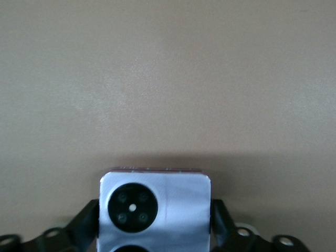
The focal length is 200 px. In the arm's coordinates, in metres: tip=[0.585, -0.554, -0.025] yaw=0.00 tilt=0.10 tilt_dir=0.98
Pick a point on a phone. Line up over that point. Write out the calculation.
Phone: at (173, 209)
Spot straight below the gripper: (157, 205)
Error right in the picture ≈ 0.012 m
Error up in the picture ≈ 0.010 m
Picture right, in the arm's axes = (cos(yaw), sin(yaw)) = (cos(0.00), sin(0.00)) = (1.000, 0.000)
Picture up, in the arm's axes = (-sin(yaw), cos(yaw)) = (0.000, 1.000)
Move = error right × picture right + error up × picture up = 0.012 × (1.000, 0.000) + 0.010 × (0.000, 1.000) = (0.012, 0.010) m
Goal = tip + move = (0.585, -0.554) + (0.012, 0.010) = (0.597, -0.544) m
Distance to move = √(0.012² + 0.010²) = 0.016 m
Lined up before moving (within 0.02 m)? 0.016 < 0.02, so yes
